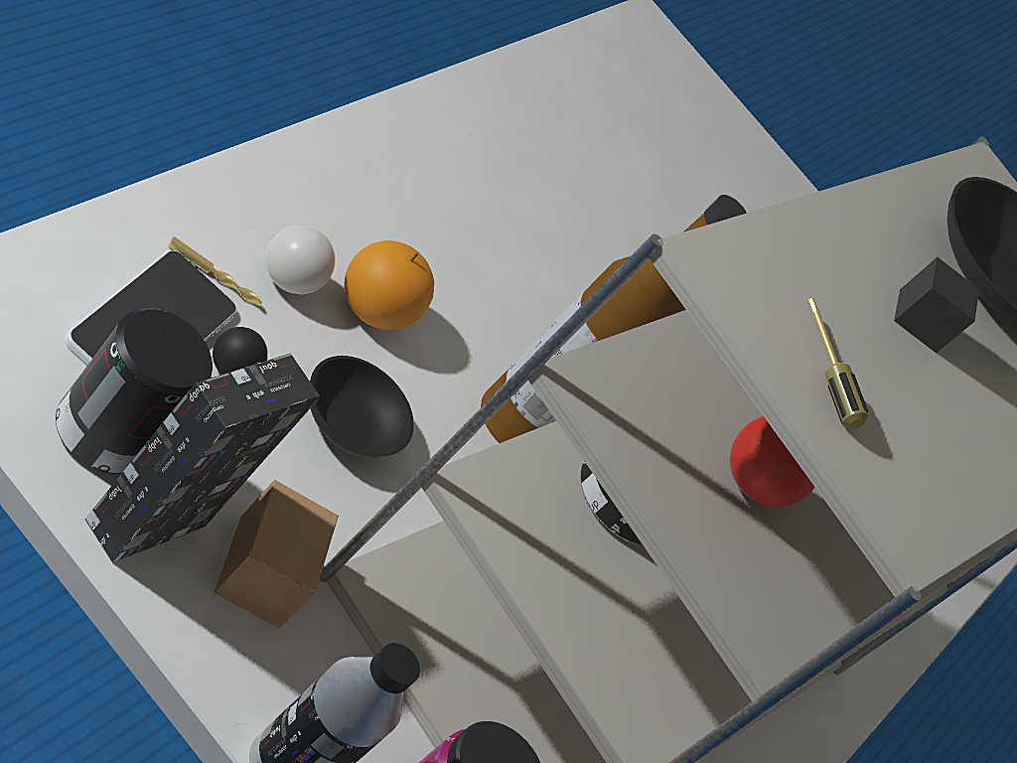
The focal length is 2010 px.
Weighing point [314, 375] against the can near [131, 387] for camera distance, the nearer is the can near [131, 387].
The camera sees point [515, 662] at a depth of 5.1 ft.
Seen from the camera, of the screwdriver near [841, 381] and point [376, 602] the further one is point [376, 602].
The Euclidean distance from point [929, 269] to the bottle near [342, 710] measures 1.6 ft.
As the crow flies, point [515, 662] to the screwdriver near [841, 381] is 1.4 ft.
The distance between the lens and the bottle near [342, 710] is 4.3 ft.
